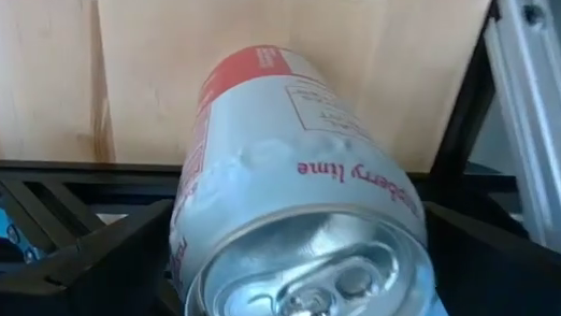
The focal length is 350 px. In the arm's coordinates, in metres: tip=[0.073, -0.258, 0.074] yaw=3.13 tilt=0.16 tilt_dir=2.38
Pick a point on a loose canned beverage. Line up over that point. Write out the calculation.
Loose canned beverage: pixel (295, 207)
Going straight down, the gripper lands at: (297, 217)
Gap right in the image ≈ -0.007 m
Gap up in the image ≈ 0.026 m
Image right, in the arm's axes = (cos(yaw), sin(yaw)) = (cos(3.13), sin(3.13)) = (-1.000, 0.012)
Image up, in the arm's axes = (-sin(yaw), cos(yaw)) = (-0.012, -1.000)
Move = gap right · image right + gap up · image up = -0.007 · (-1.000, 0.012) + 0.026 · (-0.012, -1.000) = (0.007, -0.026) m
New position = tip + move = (0.073, -0.258) + (0.007, -0.026) = (0.080, -0.284) m
Length of the move = √(0.007² + (-0.026)²) = 0.027 m
Lined up before the move (within 0.02 m)? 0.027 ≥ 0.02, so no
